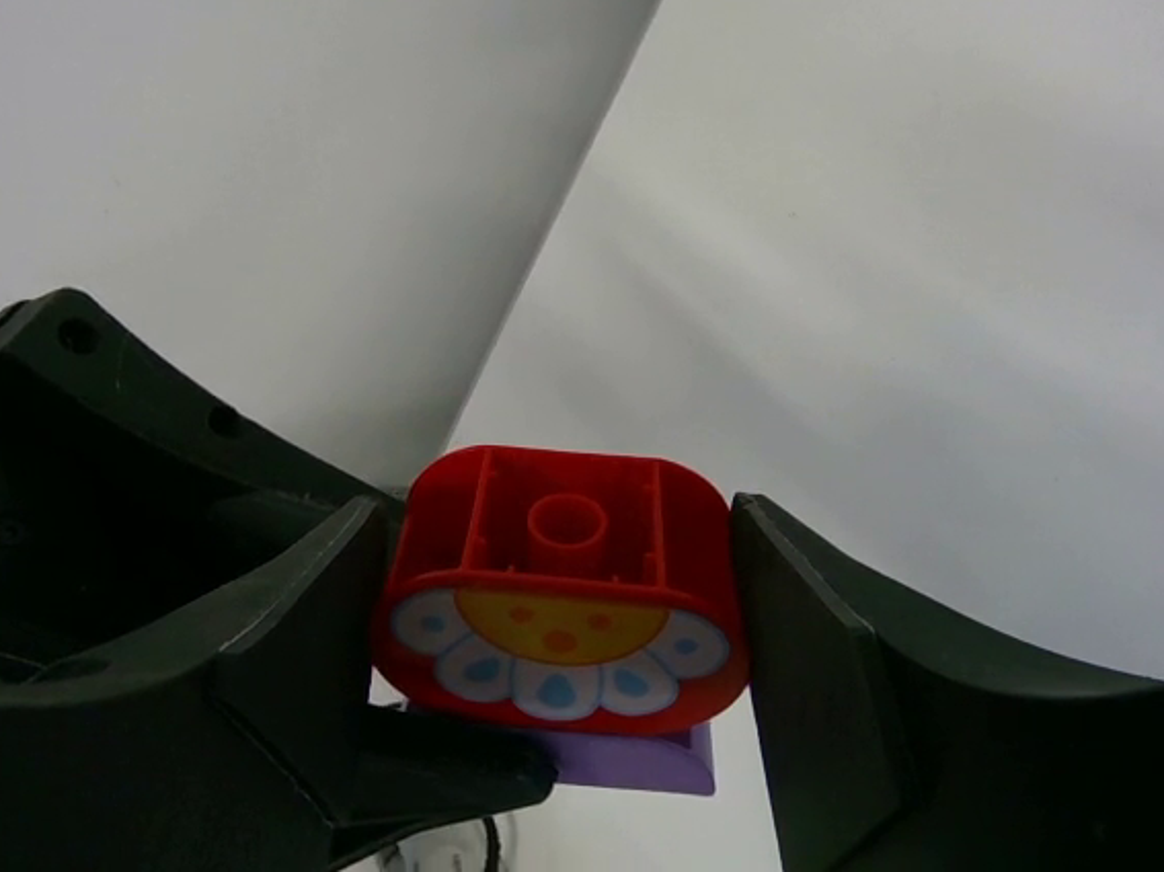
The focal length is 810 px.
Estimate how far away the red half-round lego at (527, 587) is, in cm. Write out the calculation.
Actual span ≈ 5.5 cm
Edge pixels: (390, 576), (736, 604)
Span in pixels = √((736 − 390)² + (604 − 576)²) = 347 px
Distance = focal length × actual span ÷ span in pixels = 810 × 5.5 ÷ 347 = 12.8 cm
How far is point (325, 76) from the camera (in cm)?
48.0
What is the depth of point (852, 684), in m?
0.08
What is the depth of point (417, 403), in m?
0.68
